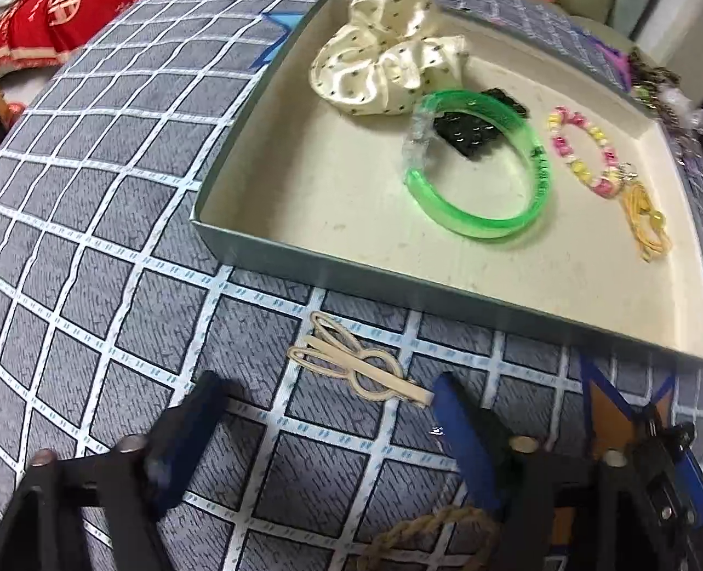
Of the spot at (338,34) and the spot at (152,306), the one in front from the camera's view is the spot at (152,306).
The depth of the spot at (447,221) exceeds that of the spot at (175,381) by 0.9 inches.
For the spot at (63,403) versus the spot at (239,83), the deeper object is the spot at (239,83).
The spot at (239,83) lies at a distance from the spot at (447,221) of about 5.8 inches.
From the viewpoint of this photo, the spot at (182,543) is 3.7 inches away.
